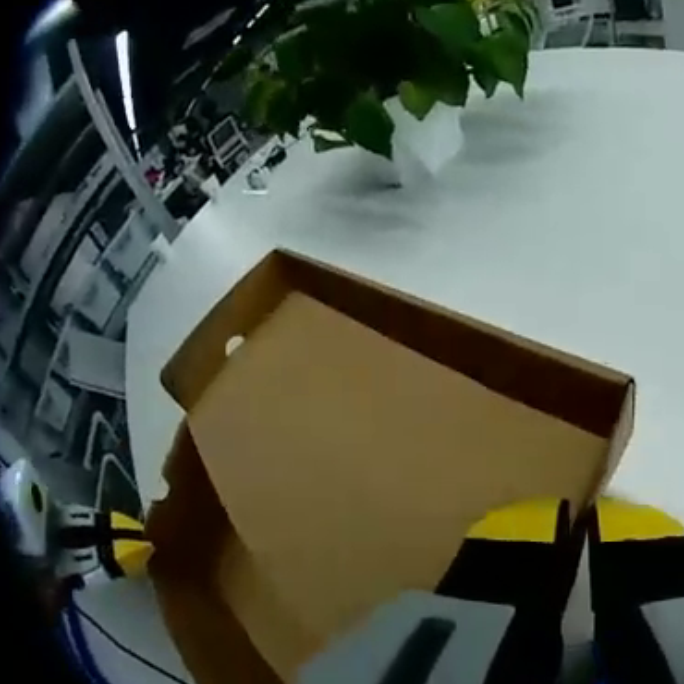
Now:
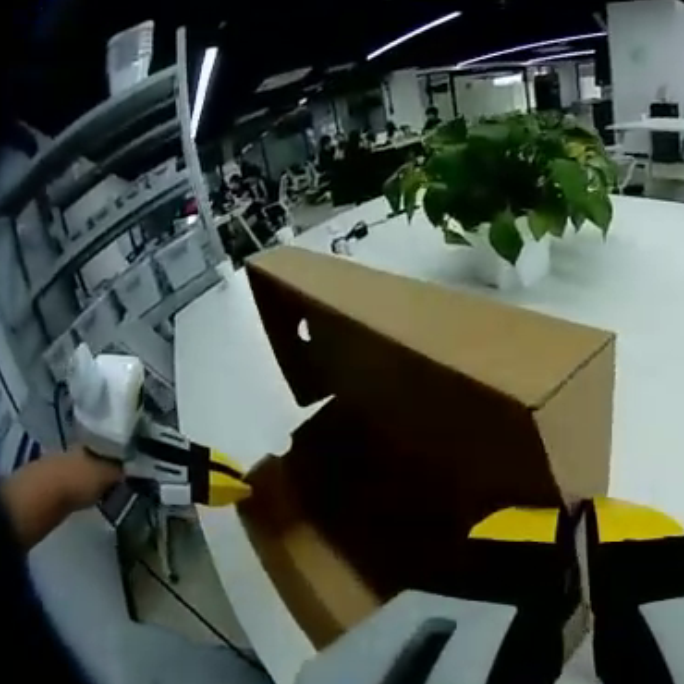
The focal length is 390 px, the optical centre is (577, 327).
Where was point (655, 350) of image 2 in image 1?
[598, 248]
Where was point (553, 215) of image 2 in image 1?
[444, 82]
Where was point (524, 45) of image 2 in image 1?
out of view
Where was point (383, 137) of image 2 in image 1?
hidden
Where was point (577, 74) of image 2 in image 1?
out of view
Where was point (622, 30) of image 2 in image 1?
out of view
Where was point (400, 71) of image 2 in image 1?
out of view
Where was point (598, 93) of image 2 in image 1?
out of view
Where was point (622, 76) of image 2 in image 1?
out of view
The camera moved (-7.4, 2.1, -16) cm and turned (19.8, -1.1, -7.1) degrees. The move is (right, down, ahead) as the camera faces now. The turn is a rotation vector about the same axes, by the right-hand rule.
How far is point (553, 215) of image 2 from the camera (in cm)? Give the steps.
Match in image 1: (444, 82)
Lens distortion: too large to triangulate
Depth by eye ≈ 55.8 cm
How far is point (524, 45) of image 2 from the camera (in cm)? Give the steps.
Match in image 1: out of view, so can't triangulate
Depth by eye ≈ 504.7 cm
